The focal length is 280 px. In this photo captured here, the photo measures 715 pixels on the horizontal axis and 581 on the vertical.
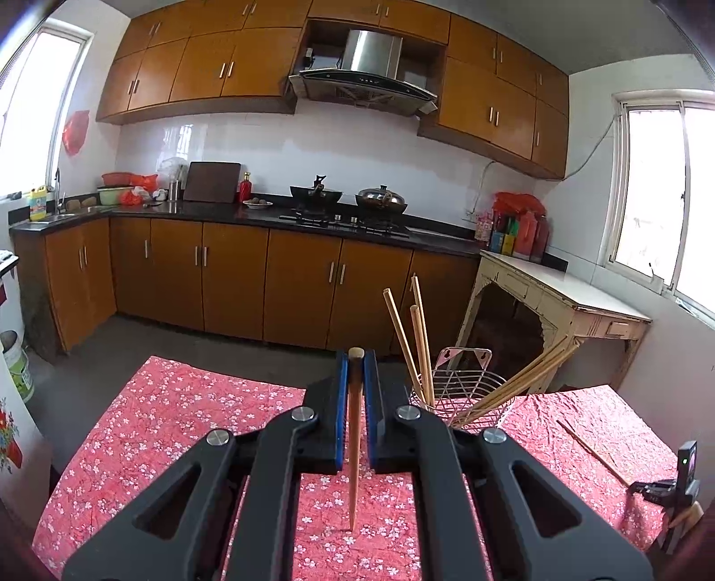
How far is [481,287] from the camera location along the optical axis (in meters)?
1.350

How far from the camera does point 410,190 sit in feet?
5.864

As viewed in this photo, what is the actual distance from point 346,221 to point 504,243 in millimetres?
1144

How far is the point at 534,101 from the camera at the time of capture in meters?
1.258

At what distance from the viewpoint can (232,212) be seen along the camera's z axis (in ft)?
4.475

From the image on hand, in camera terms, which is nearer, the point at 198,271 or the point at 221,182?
the point at 198,271

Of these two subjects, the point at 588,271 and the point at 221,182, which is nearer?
the point at 588,271

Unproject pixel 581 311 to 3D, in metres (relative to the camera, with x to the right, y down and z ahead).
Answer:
(0.734, 0.069, 0.678)

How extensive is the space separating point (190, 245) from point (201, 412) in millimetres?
1200

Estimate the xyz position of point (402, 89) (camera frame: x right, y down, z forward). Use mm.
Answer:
(246, -1082, 1184)

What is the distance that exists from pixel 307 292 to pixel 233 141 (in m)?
1.201

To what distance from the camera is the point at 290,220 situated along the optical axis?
135.0cm

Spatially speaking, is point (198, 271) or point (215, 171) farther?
point (215, 171)

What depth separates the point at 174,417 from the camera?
298 mm

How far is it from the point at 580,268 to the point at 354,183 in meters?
1.618

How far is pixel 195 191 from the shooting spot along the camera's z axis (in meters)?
1.564

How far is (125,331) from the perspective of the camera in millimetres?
1239

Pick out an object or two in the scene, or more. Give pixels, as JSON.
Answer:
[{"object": "wire holder", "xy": [465, 393]}]
